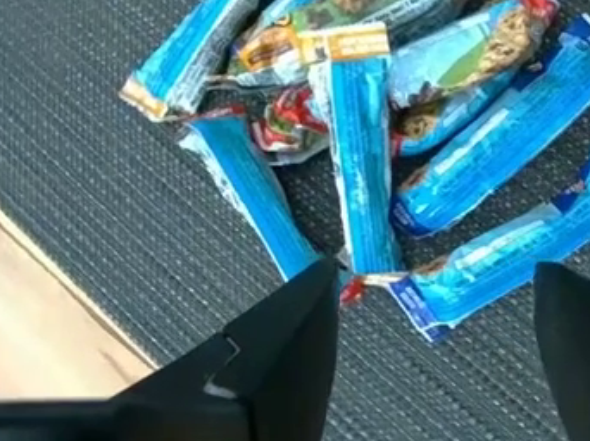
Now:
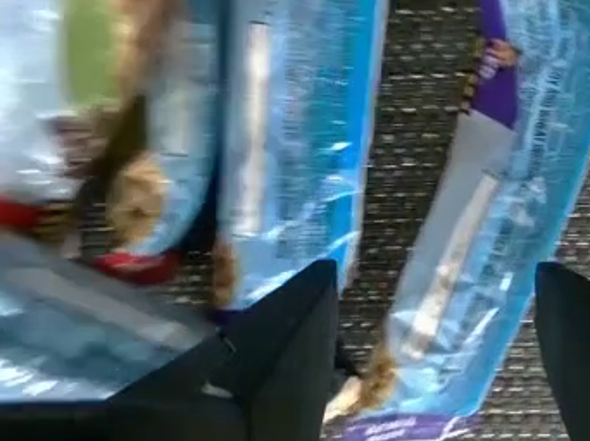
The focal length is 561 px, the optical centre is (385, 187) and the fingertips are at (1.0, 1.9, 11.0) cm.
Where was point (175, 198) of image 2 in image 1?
[428, 137]
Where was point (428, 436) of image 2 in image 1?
[422, 321]
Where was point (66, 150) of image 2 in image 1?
[417, 94]
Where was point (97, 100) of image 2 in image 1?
[444, 87]
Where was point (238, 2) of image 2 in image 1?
[504, 97]
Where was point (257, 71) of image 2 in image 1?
[492, 122]
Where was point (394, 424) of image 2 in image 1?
[418, 295]
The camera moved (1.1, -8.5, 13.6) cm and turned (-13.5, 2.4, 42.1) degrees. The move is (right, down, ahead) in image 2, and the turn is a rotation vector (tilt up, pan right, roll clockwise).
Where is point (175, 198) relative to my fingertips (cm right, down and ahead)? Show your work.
Match in image 1: (428, 137)
Lens distortion: small
Corrected for the turn = (428, 137) rotated by (13.5, -2.4, -42.1) degrees = (313, 2)
Shift in y = 2 − 198 = -196 px
Pixels from centre = 2 − 187 = -185 px
Depth = (focal length × move down − pixels from centre × move ahead) / shift = (561 × (-8.5) − (-185) × 13.6) / (-196) = (-4768.5 − (-2516)) / (-196) = -2252.5 / (-196) = 11.5 cm
Right of the camera = (x − centre x) × depth / focal length = (175 − 385) × 11.5 / 561 = -4.3 cm
Down from the camera = (y − centre y) × depth / focal length = (198 − 187) × 11.5 / 561 = 0.2 cm
From the fingertips = (right, down, depth) − fingertips = (-4.3, 0.2, 11.5) − (1.0, 1.9, 11.0) = (-5.3, -1.7, 0.5) cm
Is that point where the fingertips would close? no
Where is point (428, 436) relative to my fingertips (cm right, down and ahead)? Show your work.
Match in image 1: (422, 321)
Lens distortion: small
Corrected for the turn = (422, 321) rotated by (13.5, -2.4, -42.1) degrees = (432, 148)
Shift in y = 148 − 436 = -288 px
Pixels from centre = 148 − 187 = -39 px
Depth = (focal length × move down − pixels from centre × move ahead) / shift = (561 × (-8.5) − (-39) × 13.6) / (-288) = (-4768.5 − (-530.4)) / (-288) = -4238.1 / (-288) = 14.7 cm
Right of the camera = (x − centre x) × depth / focal length = (428 − 385) × 14.7 / 561 = 1.1 cm
Down from the camera = (y − centre y) × depth / focal length = (436 − 187) × 14.7 / 561 = 6.5 cm
From the fingertips = (right, down, depth) − fingertips = (1.1, 6.5, 14.7) − (1.0, 1.9, 11.0) = (0.1, 4.6, 3.7) cm
Is that point where the fingertips would close? no
